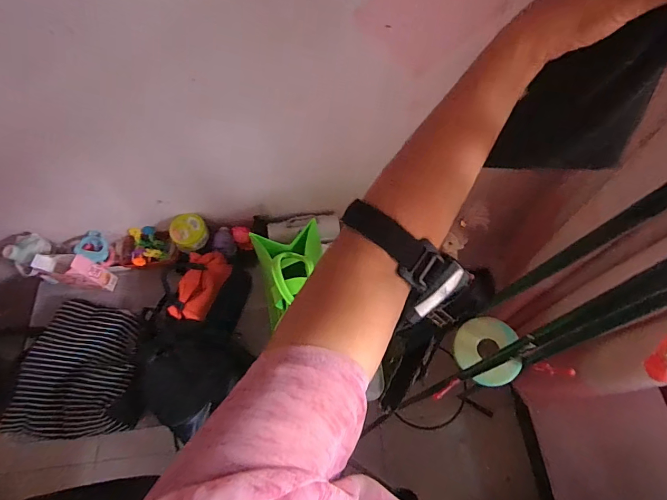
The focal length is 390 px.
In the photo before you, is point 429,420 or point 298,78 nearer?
point 298,78

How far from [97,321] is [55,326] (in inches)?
3.95

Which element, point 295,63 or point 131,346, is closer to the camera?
point 295,63

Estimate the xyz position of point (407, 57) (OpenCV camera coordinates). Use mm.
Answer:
(142, -367, 743)

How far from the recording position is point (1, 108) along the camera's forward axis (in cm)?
94.2

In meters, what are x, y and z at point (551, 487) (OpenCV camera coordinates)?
(0.861, 0.933, 1.503)

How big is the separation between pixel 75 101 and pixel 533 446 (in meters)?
2.074

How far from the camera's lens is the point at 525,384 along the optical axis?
5.387 ft

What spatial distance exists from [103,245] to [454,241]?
1069 millimetres

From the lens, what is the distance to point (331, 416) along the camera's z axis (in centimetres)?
23.3

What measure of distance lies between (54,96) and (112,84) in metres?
0.141

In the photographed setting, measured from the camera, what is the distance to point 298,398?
225 mm

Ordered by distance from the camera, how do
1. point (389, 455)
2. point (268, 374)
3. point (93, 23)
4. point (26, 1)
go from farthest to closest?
1. point (389, 455)
2. point (93, 23)
3. point (26, 1)
4. point (268, 374)

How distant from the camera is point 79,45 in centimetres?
95.8

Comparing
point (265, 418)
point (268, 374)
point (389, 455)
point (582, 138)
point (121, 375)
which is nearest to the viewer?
point (265, 418)

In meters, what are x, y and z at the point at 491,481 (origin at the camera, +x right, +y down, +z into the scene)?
(0.690, 1.006, 1.673)

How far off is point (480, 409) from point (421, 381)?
0.924 metres

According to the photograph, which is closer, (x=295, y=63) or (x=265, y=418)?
(x=265, y=418)

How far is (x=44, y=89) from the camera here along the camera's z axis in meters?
0.980

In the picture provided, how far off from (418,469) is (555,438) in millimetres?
582

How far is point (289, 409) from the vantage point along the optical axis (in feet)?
0.723

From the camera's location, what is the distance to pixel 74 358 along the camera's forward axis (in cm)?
114.7

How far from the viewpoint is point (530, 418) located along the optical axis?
5.430 ft
